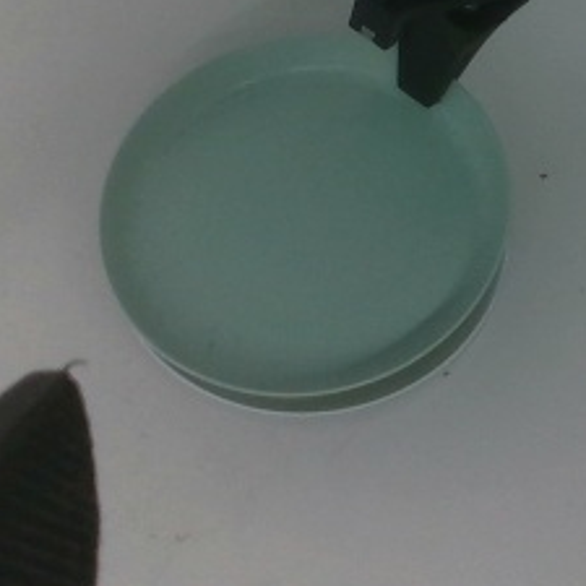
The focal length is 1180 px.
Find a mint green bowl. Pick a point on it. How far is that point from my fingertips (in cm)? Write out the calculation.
Where the fingertips would meet: pixel (461, 435), depth ~ 11.9 cm
Mint green bowl: pixel (303, 212), depth ~ 58.1 cm
Ahead = object depth - fingertip depth = 58.1 - 11.9 = 46.2 cm
Right of the fingertips ~ -6.3 cm
Down from the fingertips ~ 0.1 cm
Distance = sqrt(ahead**2 + right**2 + down**2) = sqrt(46.2**2 + (-6.3)**2 + 0.1**2) = 46.6 cm
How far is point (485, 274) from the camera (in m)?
0.545
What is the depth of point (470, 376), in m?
0.535
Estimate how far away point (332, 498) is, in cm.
50.1
